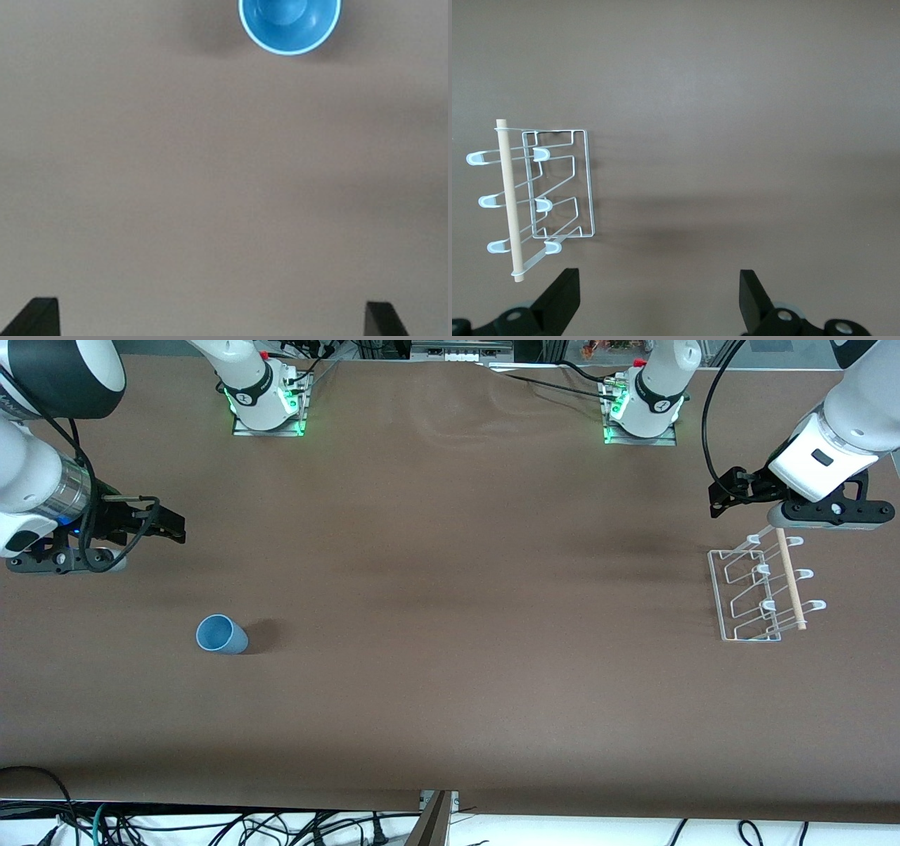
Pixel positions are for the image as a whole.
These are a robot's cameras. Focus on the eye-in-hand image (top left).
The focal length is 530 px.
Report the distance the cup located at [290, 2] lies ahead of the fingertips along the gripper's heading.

35.6 centimetres.

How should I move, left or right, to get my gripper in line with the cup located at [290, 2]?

Right.

